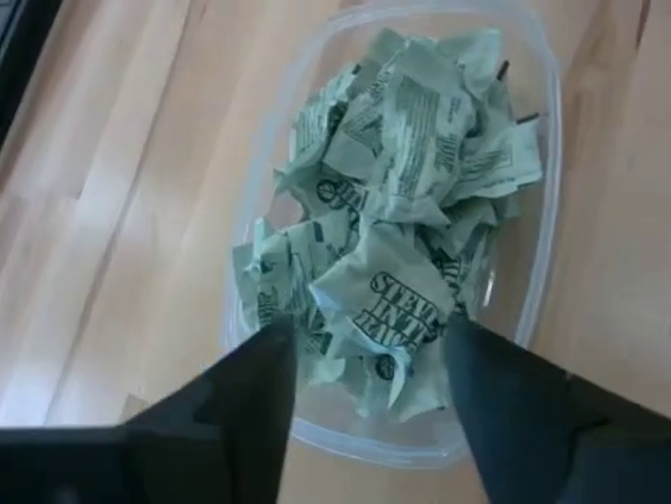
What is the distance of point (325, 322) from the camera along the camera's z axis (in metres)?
0.135

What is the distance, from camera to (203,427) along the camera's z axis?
5.7cm

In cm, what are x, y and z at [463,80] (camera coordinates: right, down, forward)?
(4.1, -5.5, 14.5)

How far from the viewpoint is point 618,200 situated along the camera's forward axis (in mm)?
156

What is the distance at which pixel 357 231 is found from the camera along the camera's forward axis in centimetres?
13.8

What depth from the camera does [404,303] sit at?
12.6cm

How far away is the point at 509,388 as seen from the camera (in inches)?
2.94

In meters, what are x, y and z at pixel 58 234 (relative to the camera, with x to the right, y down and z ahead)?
(-0.163, -0.010, 0.263)

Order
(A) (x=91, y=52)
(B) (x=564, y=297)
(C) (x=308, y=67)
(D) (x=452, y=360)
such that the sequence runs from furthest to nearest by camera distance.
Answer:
(A) (x=91, y=52) → (C) (x=308, y=67) → (B) (x=564, y=297) → (D) (x=452, y=360)

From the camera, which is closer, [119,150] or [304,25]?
[304,25]

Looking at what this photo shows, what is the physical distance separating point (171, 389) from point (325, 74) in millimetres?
164

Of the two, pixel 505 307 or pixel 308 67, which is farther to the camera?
pixel 308 67

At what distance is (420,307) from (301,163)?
6.1cm

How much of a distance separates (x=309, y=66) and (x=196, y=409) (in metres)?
0.194

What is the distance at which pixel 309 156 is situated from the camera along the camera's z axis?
14.8 centimetres

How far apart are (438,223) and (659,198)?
81 millimetres

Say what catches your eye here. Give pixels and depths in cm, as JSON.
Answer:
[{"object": "crumpled green packet", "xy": [390, 303], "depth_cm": 12.6}]

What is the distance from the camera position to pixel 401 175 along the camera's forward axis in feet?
0.434
